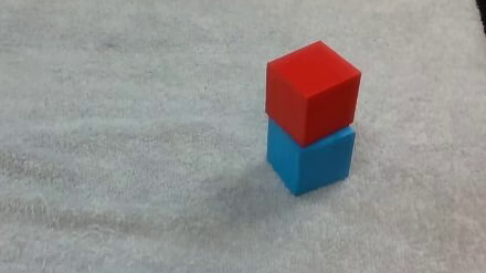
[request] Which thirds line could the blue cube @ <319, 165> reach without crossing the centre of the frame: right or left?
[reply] Right.
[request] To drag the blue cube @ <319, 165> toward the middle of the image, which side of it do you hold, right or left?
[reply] Left.
